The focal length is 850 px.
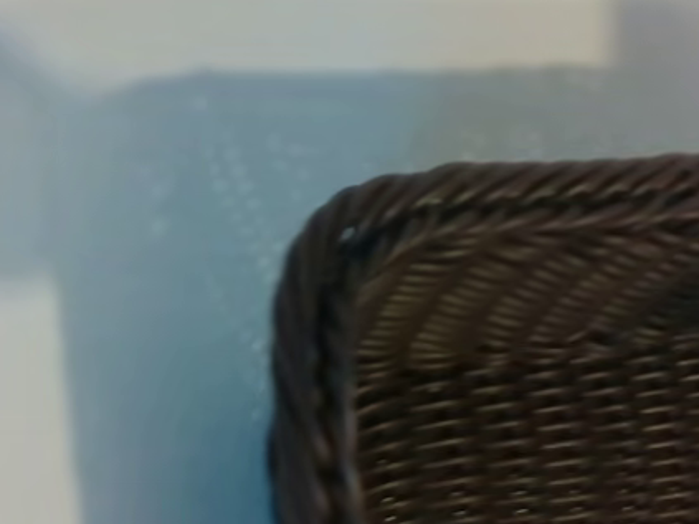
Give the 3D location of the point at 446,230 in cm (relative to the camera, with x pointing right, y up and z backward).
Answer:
(2.5, 0.8, -22.2)

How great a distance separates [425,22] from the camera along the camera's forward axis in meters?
0.384

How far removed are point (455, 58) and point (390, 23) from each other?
3.4 centimetres

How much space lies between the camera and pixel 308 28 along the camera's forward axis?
0.358 meters

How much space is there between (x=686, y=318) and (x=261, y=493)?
192 millimetres

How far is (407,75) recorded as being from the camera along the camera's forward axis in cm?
37.5

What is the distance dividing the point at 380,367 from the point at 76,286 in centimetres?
11.4

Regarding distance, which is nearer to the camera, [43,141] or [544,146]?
[43,141]

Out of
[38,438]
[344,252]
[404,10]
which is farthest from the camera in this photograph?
[404,10]

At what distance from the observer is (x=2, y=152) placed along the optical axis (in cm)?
29.7

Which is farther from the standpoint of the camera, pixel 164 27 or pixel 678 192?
pixel 164 27

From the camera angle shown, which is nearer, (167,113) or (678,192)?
(678,192)

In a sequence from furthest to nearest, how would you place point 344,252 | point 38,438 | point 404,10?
point 404,10 > point 38,438 > point 344,252

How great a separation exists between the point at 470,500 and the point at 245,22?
208mm

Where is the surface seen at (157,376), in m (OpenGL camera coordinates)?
(-0.069, -0.041, -0.306)

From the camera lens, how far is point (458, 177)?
8.81 inches

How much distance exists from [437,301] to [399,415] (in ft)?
0.216

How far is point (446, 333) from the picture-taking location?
0.311 metres

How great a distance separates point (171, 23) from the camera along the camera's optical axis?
1.093 feet

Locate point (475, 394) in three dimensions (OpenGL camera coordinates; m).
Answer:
(0.049, -0.052, -0.339)

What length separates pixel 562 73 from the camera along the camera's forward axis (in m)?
0.410

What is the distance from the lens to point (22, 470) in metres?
0.281

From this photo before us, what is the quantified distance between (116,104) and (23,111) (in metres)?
0.033
